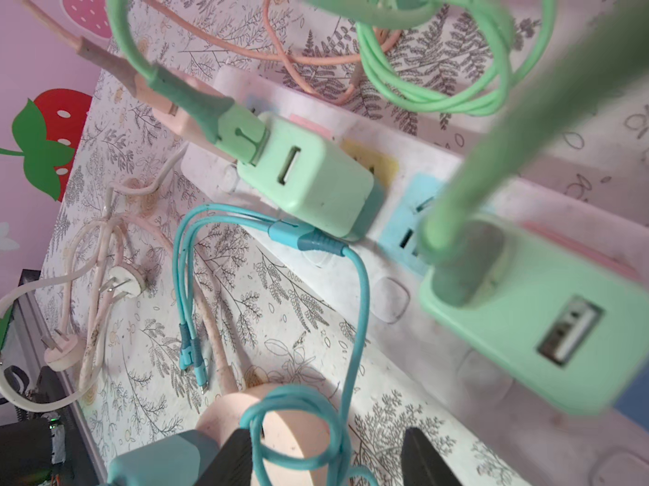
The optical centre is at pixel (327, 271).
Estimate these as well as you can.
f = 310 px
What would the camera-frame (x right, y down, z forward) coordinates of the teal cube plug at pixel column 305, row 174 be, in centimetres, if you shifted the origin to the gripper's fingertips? (-0.6, -7.9, 0.5)
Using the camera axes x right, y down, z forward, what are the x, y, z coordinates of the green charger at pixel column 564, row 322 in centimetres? (4.5, 0.9, 5.8)
